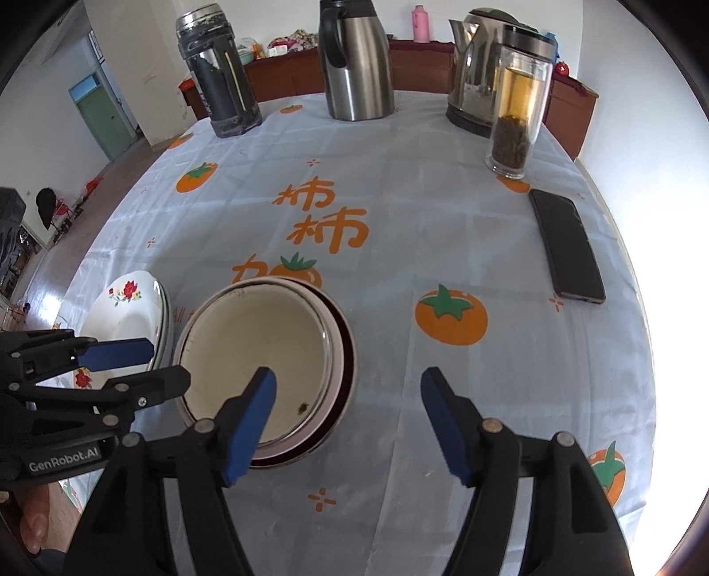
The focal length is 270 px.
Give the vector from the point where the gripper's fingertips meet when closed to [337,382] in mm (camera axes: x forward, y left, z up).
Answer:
(15, 6, -7)

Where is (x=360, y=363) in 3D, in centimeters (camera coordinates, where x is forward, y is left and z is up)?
(20.9, -1.1, -4.7)

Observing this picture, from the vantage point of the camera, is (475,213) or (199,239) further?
(199,239)

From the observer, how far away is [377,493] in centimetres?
15.8

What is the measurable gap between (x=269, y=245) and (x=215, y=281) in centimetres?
7.3

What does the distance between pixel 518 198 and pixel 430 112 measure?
28.2 centimetres

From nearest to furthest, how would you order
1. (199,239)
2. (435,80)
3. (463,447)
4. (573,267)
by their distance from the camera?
(463,447)
(573,267)
(199,239)
(435,80)

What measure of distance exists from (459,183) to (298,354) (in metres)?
0.283

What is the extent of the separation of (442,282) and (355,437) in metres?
0.150

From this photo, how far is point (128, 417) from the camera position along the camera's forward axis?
82mm

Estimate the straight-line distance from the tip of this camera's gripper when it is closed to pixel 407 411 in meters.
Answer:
0.084

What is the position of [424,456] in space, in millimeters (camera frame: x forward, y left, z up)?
(168, -56, -110)

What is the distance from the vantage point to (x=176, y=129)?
2531 millimetres

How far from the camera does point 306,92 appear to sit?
1.720m

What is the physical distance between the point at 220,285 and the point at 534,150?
0.534 meters

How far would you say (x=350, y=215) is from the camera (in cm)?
28.8

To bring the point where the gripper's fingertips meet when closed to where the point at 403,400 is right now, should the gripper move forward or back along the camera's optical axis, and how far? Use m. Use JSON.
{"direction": "forward", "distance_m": 0.061}

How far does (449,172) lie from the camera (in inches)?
12.24

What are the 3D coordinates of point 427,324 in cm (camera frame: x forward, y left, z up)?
(21.7, -6.7, -1.7)

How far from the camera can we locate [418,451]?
0.558 feet

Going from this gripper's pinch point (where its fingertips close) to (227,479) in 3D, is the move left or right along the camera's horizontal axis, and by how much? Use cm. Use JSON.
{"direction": "left", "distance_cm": 3.3}

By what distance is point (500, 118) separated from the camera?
0.818 feet

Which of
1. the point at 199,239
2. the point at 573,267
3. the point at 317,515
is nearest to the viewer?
the point at 317,515

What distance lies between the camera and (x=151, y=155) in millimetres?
2818

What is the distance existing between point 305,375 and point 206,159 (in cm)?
50.1

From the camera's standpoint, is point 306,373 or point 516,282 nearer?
point 306,373

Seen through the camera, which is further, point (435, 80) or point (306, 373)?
point (435, 80)
